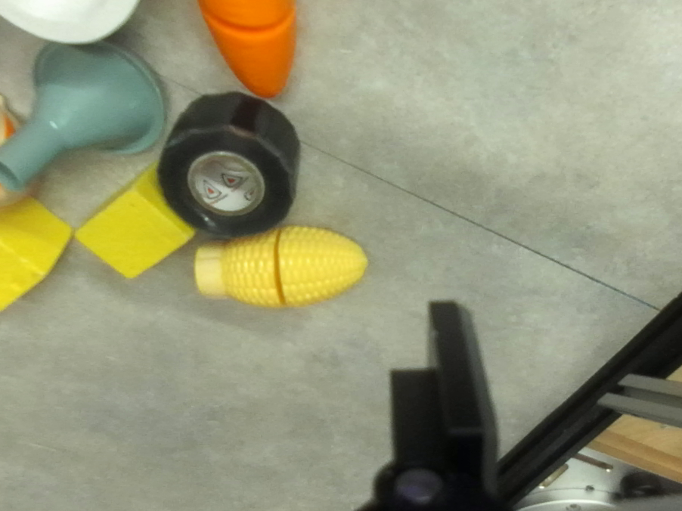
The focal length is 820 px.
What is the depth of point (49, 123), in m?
0.317
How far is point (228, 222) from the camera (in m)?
0.349
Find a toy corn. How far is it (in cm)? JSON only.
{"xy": [284, 267], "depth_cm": 36.2}
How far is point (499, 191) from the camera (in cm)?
37.0
